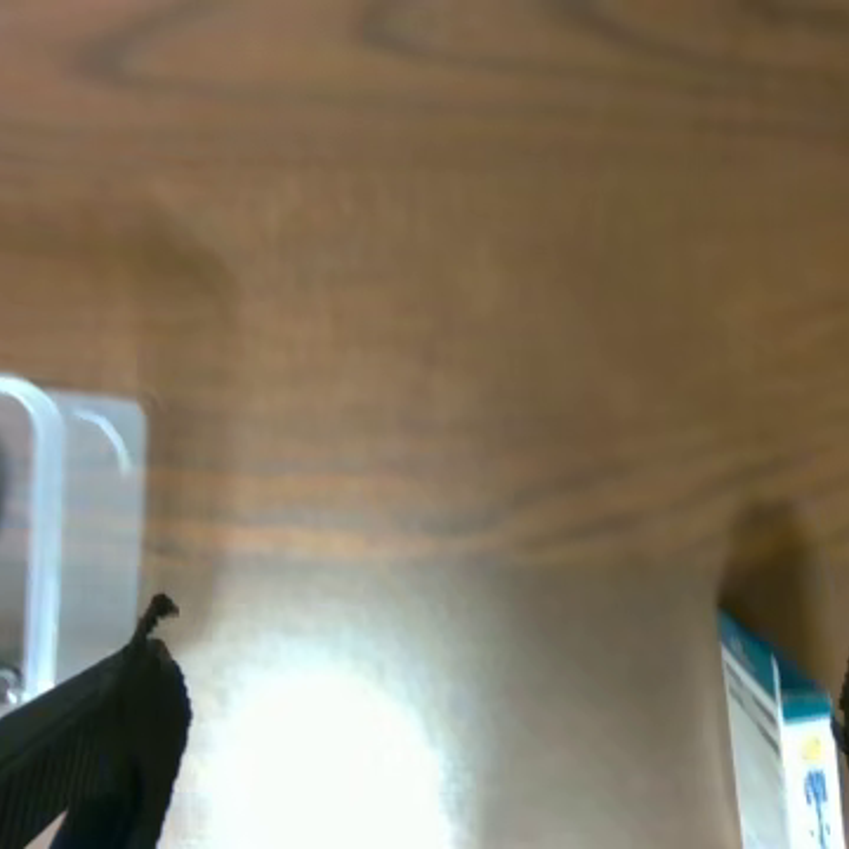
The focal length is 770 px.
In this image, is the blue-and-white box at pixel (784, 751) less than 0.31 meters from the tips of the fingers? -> Yes
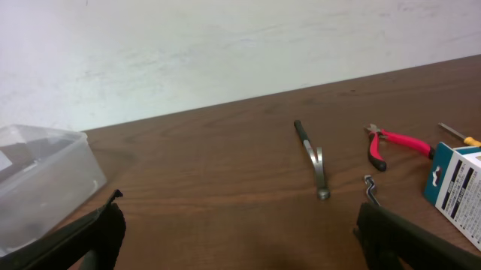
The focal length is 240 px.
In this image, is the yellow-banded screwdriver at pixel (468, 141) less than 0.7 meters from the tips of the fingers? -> Yes
